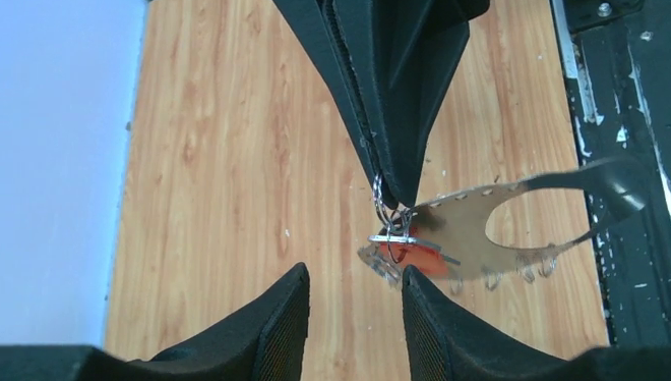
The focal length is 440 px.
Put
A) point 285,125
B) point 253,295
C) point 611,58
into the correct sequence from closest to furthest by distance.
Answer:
point 611,58, point 253,295, point 285,125

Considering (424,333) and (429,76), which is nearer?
(424,333)

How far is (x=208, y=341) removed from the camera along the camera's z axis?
0.082m

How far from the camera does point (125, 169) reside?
0.799 meters

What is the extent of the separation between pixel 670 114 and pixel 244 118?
53.6cm

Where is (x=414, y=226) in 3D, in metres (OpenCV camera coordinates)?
(0.027, 0.013, 0.151)

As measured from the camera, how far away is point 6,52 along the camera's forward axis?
2.258 feet

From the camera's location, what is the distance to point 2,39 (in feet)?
2.252

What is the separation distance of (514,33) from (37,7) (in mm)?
739

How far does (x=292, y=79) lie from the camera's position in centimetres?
65.8

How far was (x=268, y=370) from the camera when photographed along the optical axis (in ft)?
0.266

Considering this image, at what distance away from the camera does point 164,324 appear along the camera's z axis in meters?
0.643

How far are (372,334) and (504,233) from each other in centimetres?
18.1

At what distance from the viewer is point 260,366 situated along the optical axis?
7.7cm

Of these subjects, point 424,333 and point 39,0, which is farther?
point 39,0

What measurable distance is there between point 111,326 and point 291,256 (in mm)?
353

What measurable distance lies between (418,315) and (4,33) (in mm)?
829

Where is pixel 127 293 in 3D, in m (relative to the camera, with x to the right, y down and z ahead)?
(-0.331, 0.165, 0.703)

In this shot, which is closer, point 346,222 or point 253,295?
point 346,222

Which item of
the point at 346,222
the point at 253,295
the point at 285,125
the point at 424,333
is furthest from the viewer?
the point at 285,125

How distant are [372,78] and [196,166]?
0.615 metres

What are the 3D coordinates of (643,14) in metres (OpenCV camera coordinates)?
(0.312, -0.178, 0.437)

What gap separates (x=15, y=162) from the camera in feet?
2.193
